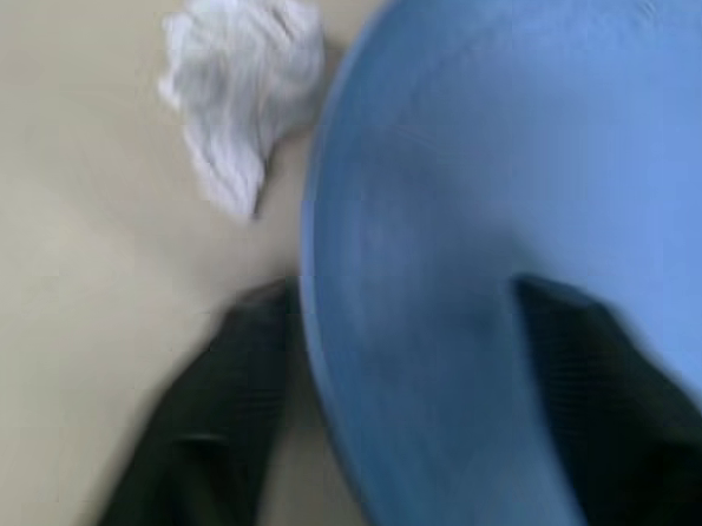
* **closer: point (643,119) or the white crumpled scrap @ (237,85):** white crumpled scrap @ (237,85)
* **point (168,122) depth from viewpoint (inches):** 4
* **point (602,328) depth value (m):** 0.07
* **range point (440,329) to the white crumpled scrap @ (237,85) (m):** 0.07
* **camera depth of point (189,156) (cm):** 11
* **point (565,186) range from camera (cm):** 12
